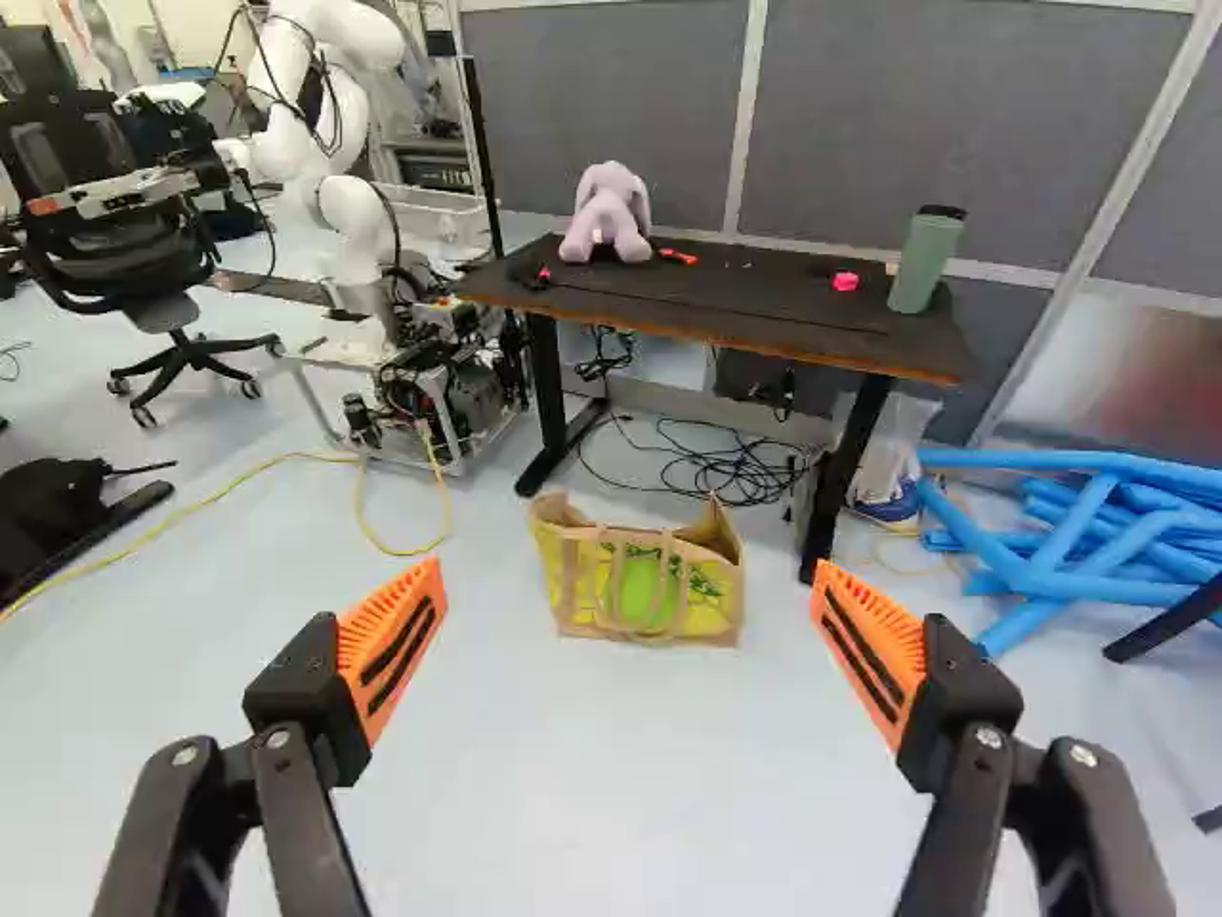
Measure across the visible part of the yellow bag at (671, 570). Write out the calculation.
Real size: about 46.1 cm
Edge pixels: (543, 567), (742, 572)
Apparent size = sqrt((742 - 543)^2 + (572 - 567)^2) = 199 px
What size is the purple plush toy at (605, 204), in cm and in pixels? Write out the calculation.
Real size: about 20.2 cm
Edge pixels: (605, 163), (605, 245)
Apparent size = 245 - 163 = 82 px
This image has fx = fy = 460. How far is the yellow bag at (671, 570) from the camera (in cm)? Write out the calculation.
Depth = focal length * real size / apparent size = 460 * 46.1 / 199 = 106.6 cm
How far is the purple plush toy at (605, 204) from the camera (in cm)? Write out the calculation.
Depth = focal length * real size / apparent size = 460 * 20.2 / 82 = 113.3 cm
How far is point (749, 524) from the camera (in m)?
1.384
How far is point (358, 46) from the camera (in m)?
1.019
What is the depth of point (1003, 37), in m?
0.924
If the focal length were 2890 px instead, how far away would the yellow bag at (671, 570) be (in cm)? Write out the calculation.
Depth = focal length * real size / apparent size = 2890 * 46.1 / 199 = 669.5 cm
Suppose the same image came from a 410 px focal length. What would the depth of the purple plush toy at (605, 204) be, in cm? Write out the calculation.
Depth = focal length * real size / apparent size = 410 * 20.2 / 82 = 101.0 cm
